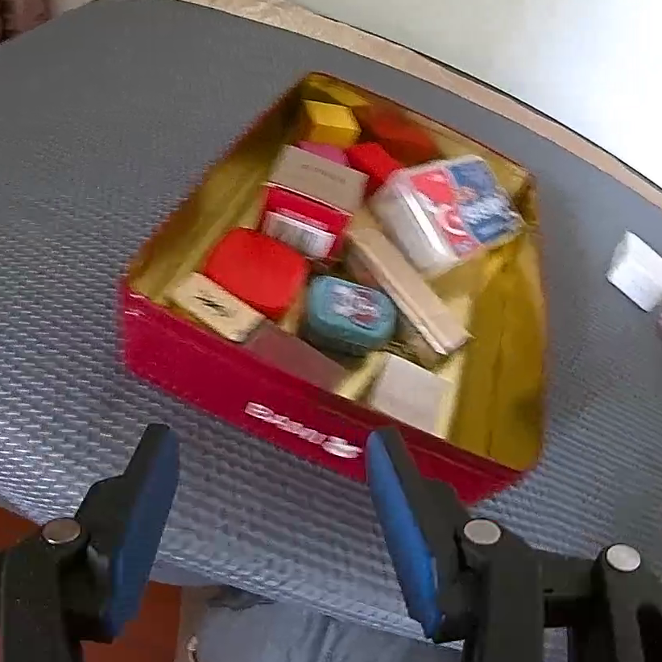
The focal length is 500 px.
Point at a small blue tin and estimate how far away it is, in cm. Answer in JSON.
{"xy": [353, 319], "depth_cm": 23.2}
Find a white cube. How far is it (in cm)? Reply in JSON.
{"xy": [639, 272], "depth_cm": 32.3}
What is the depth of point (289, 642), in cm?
28.9
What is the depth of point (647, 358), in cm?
30.5
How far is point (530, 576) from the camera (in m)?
0.061
